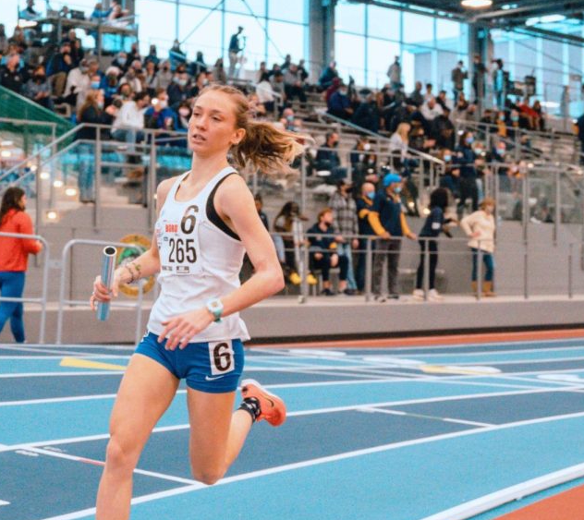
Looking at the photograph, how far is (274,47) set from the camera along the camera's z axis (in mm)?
39987

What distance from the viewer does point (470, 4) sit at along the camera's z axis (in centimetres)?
3595

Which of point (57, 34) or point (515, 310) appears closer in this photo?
point (515, 310)

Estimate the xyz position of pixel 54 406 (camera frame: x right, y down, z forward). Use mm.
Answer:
(-1869, 1158, 9361)

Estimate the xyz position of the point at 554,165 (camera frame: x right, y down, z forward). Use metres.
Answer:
(5.86, -2.10, 26.84)

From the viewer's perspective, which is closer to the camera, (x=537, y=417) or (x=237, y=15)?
(x=537, y=417)

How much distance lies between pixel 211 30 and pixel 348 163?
62.3ft

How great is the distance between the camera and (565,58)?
4801cm

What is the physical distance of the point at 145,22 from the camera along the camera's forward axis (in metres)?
37.0

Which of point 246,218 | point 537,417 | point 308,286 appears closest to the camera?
point 246,218

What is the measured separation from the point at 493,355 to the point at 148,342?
12.4m

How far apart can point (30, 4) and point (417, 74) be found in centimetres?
1978

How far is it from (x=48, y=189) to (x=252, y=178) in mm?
3406

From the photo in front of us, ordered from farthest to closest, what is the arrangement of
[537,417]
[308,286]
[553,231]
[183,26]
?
[183,26]
[553,231]
[308,286]
[537,417]

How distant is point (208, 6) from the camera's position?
38.5 meters

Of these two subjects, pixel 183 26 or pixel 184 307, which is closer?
pixel 184 307

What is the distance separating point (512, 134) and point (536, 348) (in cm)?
1760

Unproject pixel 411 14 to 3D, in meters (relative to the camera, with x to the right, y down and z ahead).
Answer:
(4.40, -9.04, 44.32)

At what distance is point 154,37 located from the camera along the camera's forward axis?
37.1m

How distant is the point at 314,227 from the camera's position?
1895cm

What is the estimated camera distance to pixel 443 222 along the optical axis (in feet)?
69.3

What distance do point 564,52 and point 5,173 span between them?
35.0 metres

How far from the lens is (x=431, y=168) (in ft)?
76.0
